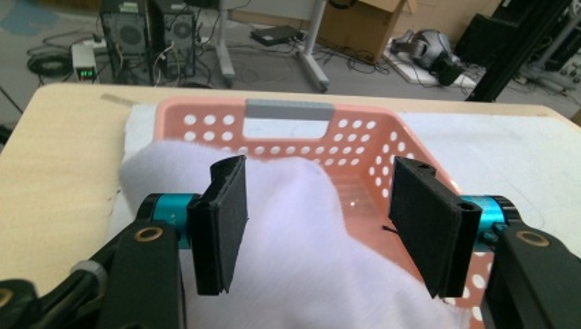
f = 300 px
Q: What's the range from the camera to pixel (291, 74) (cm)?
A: 191.9 centimetres
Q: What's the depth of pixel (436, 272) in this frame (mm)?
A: 75 millimetres
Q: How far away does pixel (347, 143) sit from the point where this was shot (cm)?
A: 29.7 centimetres
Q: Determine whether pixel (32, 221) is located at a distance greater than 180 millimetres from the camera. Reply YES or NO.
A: YES
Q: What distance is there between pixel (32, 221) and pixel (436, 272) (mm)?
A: 294 millimetres
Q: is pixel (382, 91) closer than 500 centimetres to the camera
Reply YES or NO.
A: YES
